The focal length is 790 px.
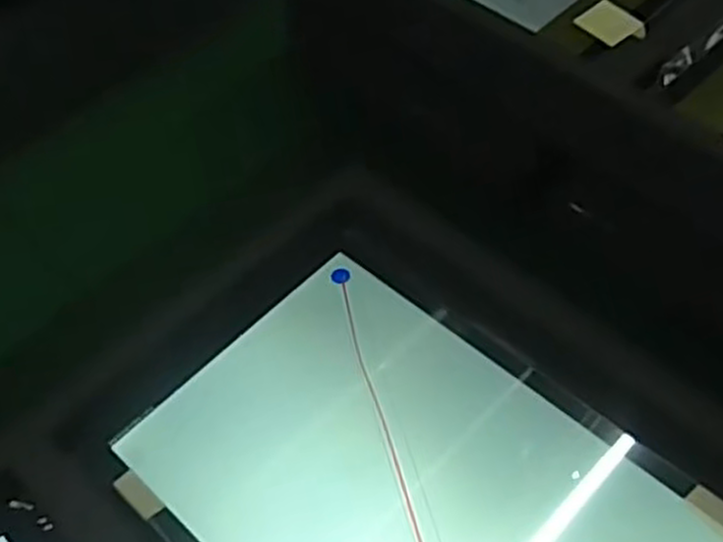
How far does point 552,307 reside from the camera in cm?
35.9

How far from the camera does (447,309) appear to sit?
0.38m

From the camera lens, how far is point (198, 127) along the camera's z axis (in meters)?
0.52

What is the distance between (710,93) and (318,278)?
0.20 m

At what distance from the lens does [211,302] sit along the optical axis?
1.275ft

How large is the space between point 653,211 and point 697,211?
2.3 cm

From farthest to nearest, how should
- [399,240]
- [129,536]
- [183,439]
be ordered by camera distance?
[399,240], [183,439], [129,536]

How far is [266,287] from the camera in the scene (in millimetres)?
393

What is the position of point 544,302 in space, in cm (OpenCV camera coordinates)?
(8.3, 1.5, 36.1)

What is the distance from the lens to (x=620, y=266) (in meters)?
0.39

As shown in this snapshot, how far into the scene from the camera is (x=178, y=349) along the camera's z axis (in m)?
0.37

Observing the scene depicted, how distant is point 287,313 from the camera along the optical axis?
1.264ft

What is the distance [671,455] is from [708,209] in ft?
0.34

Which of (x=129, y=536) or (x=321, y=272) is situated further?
(x=321, y=272)

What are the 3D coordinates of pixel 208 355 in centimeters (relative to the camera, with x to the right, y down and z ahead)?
(-7.3, 4.1, 37.2)

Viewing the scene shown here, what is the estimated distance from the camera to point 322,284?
394 mm

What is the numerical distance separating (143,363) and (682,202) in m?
0.25

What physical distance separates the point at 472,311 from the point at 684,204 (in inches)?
4.02

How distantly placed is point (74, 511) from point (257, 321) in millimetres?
120

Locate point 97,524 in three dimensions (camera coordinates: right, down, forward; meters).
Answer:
(-0.110, 0.106, 0.320)

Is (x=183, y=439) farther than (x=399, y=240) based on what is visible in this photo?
No

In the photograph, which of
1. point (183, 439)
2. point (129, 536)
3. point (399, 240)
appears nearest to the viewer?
point (129, 536)
